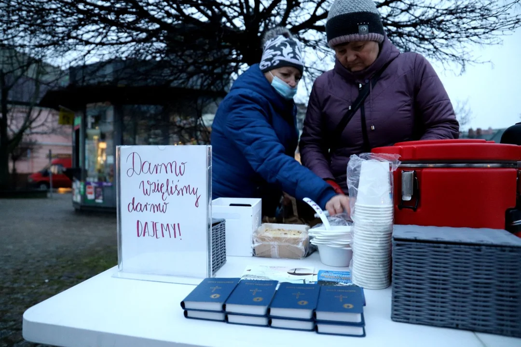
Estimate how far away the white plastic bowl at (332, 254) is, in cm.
112.5
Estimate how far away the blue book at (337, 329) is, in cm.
69.1
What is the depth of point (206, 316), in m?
0.76
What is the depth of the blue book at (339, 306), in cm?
69.6
